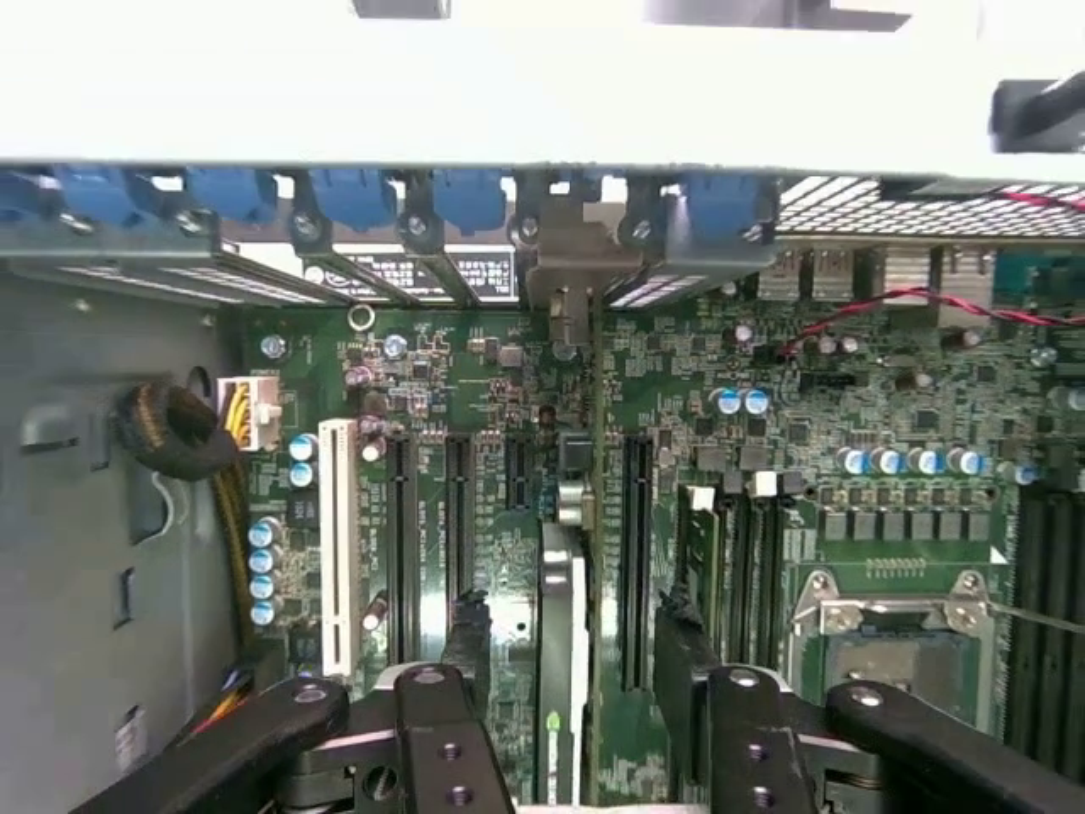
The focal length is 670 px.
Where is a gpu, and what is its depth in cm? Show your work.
Pixel: (561, 585)
Opposite edges: (541, 662), (586, 663)
Span in pixels = sqrt((586 - 541)^2 + (663 - 662)^2) = 45 px
Real span: about 1.1 cm
Depth = focal length * real span / span in pixels = 670 * 1.1 / 45 = 16.4 cm
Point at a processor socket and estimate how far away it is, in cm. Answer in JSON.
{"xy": [890, 653], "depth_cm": 23.9}
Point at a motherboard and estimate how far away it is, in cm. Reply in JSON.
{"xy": [712, 460], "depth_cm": 23.1}
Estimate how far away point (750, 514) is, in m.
0.23
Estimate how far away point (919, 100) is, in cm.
8.0
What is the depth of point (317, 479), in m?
0.23
